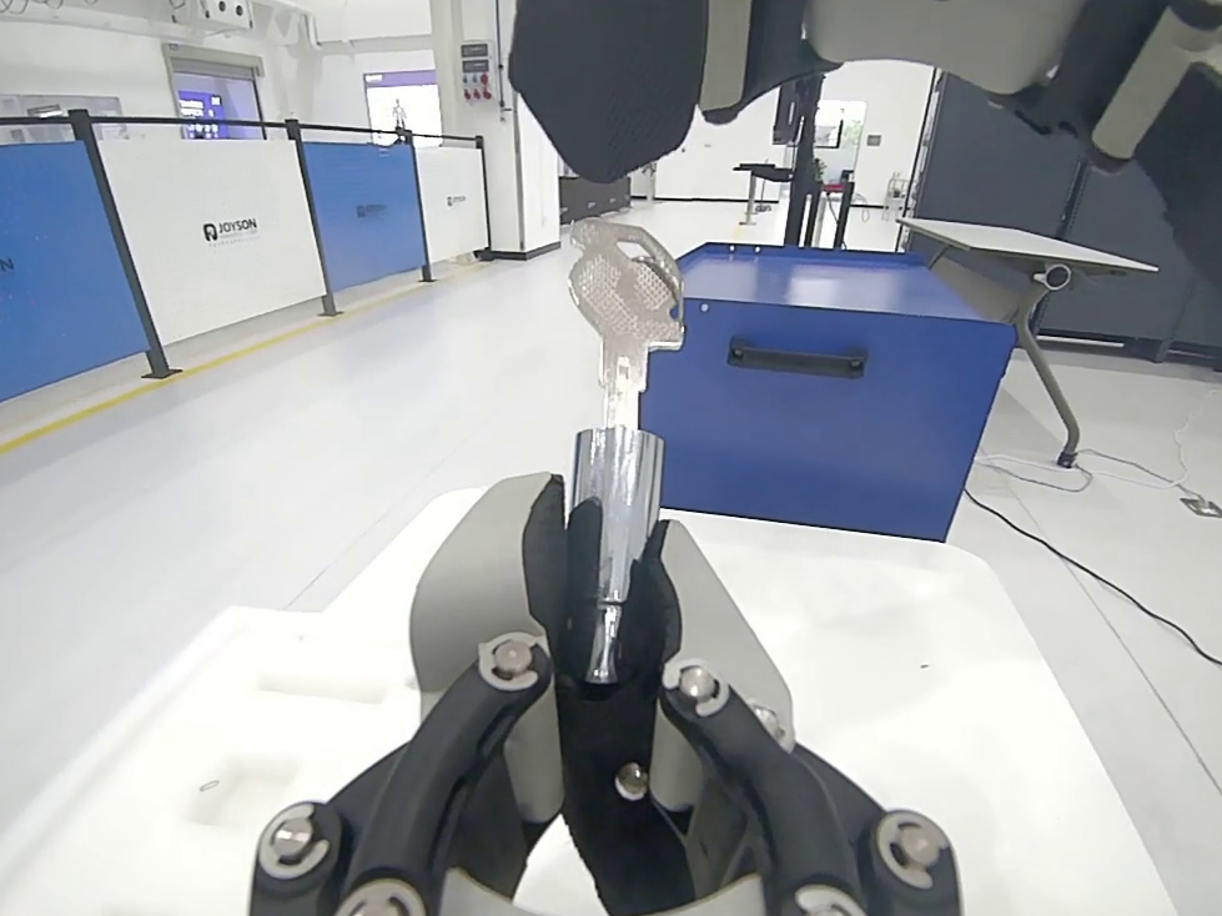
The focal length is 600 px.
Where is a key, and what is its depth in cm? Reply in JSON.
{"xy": [627, 293], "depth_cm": 12.4}
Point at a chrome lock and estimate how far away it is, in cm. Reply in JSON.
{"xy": [612, 514], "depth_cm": 11.2}
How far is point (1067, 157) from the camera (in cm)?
312.5
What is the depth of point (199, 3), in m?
4.550
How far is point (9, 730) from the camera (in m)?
1.121
